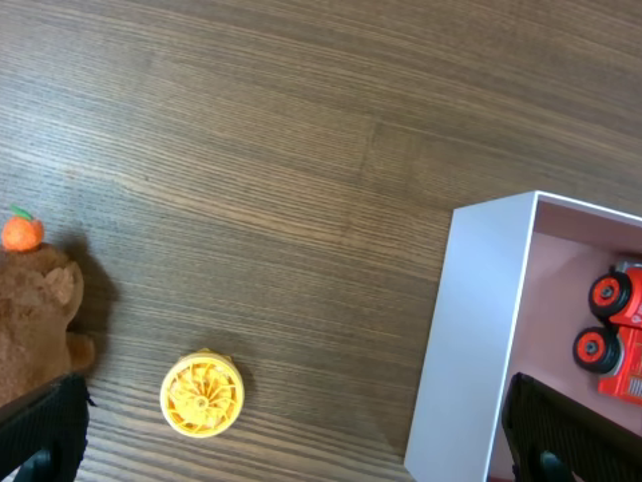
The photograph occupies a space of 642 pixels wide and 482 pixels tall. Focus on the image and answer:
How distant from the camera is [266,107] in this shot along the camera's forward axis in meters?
0.308

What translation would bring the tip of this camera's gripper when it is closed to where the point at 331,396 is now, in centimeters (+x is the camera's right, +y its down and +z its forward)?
(1.3, 7.6, 21.1)

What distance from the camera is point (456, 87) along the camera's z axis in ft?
1.103

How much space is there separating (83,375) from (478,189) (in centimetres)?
30.9

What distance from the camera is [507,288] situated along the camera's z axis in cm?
24.2

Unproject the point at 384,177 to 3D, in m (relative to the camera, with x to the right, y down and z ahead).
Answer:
(0.046, -0.046, 0.321)

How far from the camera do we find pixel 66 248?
0.909 feet

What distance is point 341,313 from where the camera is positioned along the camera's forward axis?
1.017ft

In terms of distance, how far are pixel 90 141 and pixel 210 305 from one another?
0.137 metres

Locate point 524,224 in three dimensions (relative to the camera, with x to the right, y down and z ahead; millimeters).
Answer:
(110, -9, 240)

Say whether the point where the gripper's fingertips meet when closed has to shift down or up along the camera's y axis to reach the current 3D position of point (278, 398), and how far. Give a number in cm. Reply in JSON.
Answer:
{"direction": "down", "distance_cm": 7.5}

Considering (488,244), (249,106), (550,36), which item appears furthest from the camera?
(550,36)

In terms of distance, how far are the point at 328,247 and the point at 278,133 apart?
0.088m

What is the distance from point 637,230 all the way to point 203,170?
0.281 meters

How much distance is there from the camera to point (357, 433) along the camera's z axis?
12.13 inches

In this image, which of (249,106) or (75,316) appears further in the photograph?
(249,106)

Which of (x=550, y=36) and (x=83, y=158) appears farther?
(x=550, y=36)

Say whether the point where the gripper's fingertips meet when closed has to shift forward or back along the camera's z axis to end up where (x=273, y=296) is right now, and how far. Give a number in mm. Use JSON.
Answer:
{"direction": "forward", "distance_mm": 207}

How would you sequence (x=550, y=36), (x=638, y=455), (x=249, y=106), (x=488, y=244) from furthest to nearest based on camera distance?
1. (x=550, y=36)
2. (x=249, y=106)
3. (x=488, y=244)
4. (x=638, y=455)

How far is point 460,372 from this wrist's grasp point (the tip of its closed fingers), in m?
0.199

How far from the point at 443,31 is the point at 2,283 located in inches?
13.31

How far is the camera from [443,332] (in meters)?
0.301

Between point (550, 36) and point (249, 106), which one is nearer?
point (249, 106)

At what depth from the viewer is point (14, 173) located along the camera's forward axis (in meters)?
0.273

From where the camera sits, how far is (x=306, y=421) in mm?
302

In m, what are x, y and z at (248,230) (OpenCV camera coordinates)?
(-0.051, -0.007, 0.301)

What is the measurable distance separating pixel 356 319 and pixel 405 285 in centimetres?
4.4
